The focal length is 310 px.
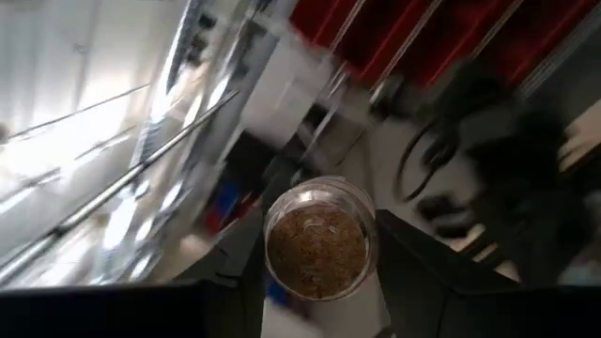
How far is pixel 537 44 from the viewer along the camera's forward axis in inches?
57.31

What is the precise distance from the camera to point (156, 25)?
376.9 cm

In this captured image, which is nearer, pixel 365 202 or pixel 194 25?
pixel 365 202

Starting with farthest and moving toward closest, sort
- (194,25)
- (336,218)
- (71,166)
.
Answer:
(194,25) > (71,166) > (336,218)

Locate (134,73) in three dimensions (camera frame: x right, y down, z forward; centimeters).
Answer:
(-211.8, -124.6, 380.4)

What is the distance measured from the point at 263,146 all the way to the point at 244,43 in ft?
5.218

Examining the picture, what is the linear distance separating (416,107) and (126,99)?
14.152ft

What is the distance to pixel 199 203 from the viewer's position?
5.787 m

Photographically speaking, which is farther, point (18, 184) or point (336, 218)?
point (18, 184)

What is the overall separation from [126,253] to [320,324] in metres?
4.020

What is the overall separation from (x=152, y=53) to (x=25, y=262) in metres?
2.720

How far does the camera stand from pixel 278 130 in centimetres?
497.1

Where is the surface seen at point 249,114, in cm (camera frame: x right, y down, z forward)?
(-85.8, -93.9, 489.5)

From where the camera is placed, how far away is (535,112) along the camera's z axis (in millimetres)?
223

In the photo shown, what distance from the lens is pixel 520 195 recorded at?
24.8 centimetres

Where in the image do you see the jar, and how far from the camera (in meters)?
(319, 240), 0.086 meters

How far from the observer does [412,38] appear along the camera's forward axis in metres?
1.568

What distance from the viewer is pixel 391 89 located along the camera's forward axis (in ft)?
1.634
